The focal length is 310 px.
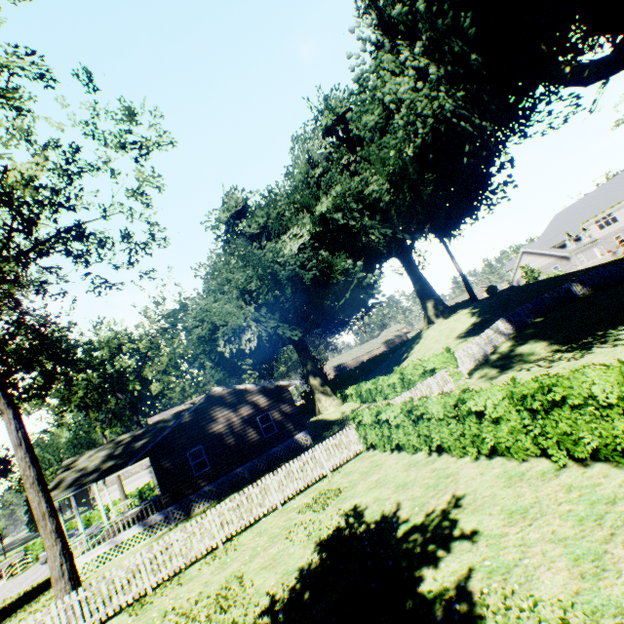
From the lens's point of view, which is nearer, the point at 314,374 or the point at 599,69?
the point at 599,69

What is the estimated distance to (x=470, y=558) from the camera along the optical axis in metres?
5.59

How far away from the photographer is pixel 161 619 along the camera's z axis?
8.59 metres

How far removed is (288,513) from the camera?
12.0m

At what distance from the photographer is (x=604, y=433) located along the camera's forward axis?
19.3ft

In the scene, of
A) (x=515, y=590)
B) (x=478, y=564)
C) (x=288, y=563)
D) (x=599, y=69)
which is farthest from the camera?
(x=599, y=69)

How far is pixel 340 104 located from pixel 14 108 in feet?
98.2

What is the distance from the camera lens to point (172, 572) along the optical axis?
11.1 m

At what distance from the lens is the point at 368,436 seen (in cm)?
1416

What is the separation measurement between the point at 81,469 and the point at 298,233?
23.2 m

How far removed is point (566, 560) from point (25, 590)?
32334mm

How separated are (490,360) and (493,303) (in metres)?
14.8

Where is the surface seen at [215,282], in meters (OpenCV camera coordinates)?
(-9.41, -2.91, 30.58)

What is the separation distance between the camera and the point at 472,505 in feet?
23.1

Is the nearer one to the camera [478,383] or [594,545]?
[594,545]

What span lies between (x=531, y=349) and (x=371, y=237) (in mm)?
18926

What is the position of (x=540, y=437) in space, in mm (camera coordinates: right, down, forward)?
(5158, 2827, 7039)

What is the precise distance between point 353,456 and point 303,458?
8.81 feet

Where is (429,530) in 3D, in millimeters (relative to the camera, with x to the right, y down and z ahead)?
(2593, 4831, 6887)

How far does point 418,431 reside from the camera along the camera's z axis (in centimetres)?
1091

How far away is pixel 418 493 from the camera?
8.66 meters

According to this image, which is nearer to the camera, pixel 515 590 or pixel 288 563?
pixel 515 590

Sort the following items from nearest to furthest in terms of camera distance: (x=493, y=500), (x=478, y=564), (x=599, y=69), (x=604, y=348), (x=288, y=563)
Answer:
(x=478, y=564), (x=493, y=500), (x=288, y=563), (x=604, y=348), (x=599, y=69)
